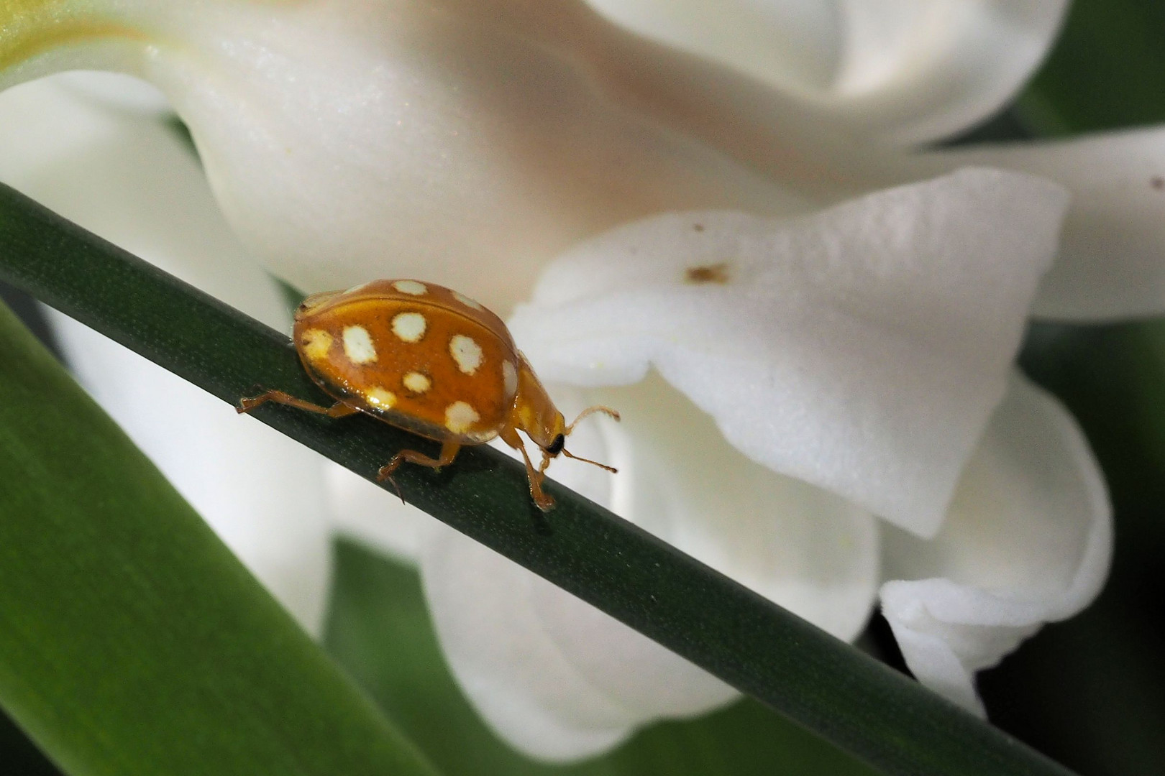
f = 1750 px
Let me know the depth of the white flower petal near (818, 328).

1.3 inches

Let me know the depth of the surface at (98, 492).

1.2 inches

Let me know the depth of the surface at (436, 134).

1.4 inches

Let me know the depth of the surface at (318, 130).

1.4 inches

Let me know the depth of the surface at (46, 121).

1.6 inches

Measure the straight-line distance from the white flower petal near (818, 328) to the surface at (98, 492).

0.5 inches

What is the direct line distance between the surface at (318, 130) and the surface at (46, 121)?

0.4 inches

